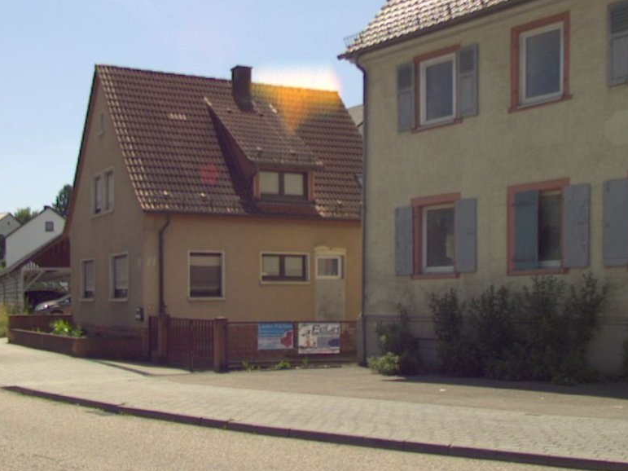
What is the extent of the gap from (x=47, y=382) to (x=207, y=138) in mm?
11567

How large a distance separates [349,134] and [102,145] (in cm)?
898

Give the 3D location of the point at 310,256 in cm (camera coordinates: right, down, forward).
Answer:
(-16, 65, 2584)

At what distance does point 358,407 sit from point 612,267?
5942mm

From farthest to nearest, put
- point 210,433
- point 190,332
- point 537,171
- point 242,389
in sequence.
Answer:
point 190,332 > point 537,171 > point 242,389 > point 210,433

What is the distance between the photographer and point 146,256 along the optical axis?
22949 mm

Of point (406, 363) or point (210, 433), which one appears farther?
point (406, 363)

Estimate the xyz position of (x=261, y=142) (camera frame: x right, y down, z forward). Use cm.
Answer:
(-175, -291, 2655)

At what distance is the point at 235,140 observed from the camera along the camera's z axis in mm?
25859

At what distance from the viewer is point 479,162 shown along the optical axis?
17431 millimetres

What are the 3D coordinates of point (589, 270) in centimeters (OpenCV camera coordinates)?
(497, 66, 1568)

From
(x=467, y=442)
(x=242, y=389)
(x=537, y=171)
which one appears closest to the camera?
(x=467, y=442)

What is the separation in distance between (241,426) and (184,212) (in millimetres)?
13751

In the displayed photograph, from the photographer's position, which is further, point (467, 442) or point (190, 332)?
point (190, 332)

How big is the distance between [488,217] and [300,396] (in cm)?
577

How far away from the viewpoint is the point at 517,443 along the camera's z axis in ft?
29.2

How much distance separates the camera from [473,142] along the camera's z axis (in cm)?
1755

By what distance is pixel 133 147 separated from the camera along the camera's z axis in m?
24.5

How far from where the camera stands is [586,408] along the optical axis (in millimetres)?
11993

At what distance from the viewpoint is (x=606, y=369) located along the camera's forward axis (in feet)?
50.0

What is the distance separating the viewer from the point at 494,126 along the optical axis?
17.2 meters

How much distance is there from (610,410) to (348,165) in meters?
17.7

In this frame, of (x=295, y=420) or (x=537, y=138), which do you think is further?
(x=537, y=138)
